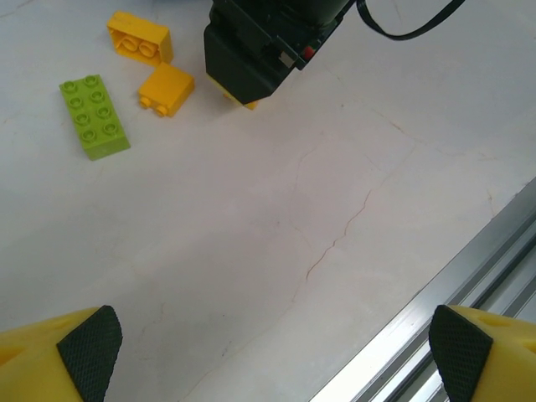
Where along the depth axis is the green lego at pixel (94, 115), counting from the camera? 25.1 cm
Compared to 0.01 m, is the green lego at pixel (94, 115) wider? yes
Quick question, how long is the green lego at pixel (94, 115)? 6.7 cm
